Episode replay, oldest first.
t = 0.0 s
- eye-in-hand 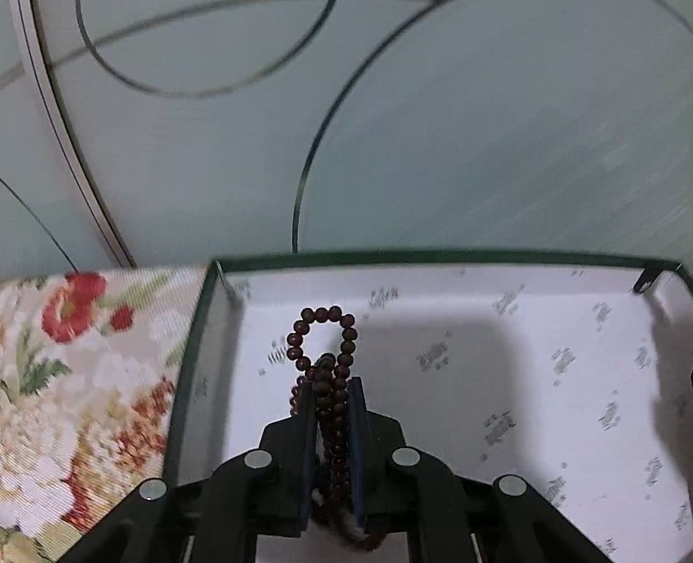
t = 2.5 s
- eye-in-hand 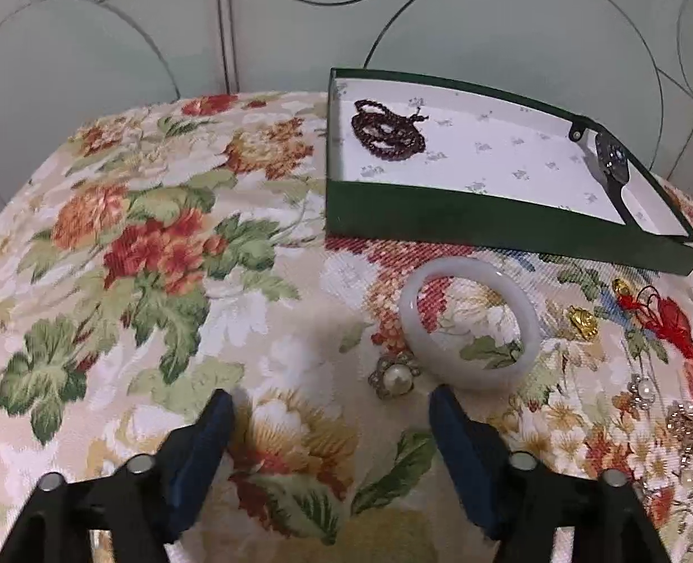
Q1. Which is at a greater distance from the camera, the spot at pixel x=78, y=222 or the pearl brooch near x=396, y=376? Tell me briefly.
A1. The spot at pixel x=78, y=222, I'd say.

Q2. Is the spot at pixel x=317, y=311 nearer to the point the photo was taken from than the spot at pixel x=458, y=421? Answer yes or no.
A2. No

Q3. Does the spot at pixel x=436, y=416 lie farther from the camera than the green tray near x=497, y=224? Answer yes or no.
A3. No

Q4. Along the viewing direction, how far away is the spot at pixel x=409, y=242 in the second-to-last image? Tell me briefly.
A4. Roughly 247 mm.

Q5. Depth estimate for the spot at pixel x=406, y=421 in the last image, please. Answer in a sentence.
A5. It's about 120 mm away.

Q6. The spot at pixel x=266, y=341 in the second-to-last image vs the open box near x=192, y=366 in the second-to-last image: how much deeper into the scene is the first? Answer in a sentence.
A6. My estimate is 43 mm.

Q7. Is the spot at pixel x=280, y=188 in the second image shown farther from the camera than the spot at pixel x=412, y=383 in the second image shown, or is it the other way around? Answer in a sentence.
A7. That would be the spot at pixel x=280, y=188 in the second image shown.

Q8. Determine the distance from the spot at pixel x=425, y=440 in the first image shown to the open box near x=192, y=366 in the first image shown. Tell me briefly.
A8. Best guess: 101 mm.

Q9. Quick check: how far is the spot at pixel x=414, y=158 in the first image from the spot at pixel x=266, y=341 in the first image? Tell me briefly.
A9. Roughly 137 mm.

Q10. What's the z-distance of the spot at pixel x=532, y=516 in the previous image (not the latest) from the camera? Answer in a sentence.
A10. I'd estimate 50 mm.

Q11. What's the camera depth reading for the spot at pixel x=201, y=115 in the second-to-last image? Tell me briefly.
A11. Roughly 170 mm from the viewpoint.

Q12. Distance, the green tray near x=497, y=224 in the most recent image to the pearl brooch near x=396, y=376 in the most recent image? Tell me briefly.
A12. Around 99 mm.

